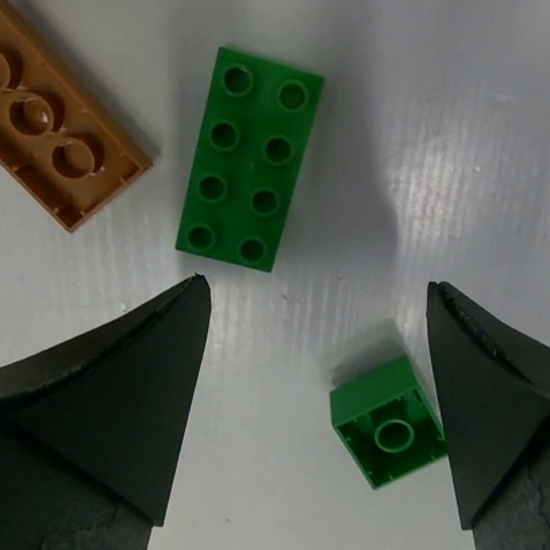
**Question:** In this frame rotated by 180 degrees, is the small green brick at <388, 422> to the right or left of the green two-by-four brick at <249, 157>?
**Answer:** Left

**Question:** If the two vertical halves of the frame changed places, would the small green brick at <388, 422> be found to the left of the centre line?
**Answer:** Yes

